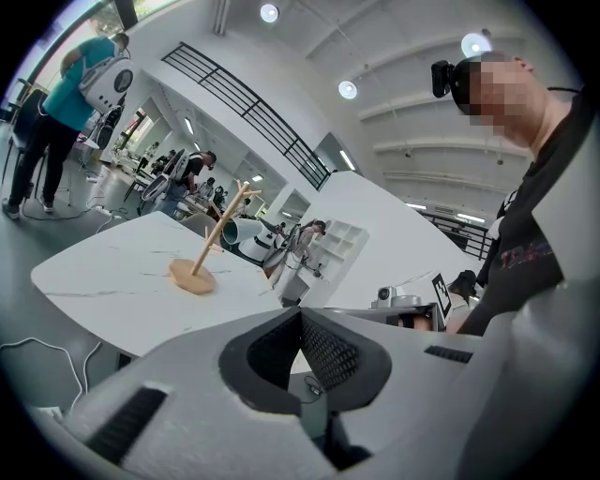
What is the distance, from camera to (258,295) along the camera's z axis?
0.561 meters

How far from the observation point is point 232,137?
292.5 centimetres

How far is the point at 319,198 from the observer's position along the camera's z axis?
396.1 centimetres

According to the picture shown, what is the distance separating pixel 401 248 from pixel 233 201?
2.319m

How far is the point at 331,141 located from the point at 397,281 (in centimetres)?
471.4

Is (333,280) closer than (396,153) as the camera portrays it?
Yes

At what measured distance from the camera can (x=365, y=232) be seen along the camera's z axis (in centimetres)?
233.3

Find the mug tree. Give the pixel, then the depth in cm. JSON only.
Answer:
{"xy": [193, 277], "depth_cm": 36.5}

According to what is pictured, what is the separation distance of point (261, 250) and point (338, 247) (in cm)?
155.0

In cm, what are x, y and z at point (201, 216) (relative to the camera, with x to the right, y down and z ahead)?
(-87.6, -19.4, 110.2)

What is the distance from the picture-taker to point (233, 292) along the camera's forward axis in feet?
1.539

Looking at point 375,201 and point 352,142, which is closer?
point 375,201

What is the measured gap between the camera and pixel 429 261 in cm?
153.4

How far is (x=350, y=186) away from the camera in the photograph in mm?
3400

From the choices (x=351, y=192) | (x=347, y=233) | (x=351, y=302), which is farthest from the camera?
(x=351, y=192)

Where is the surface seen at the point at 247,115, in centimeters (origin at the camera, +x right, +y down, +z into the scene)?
(-133.3, -309.0, 279.2)

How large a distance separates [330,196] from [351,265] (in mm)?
2101

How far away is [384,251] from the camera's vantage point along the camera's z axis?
204.4 cm
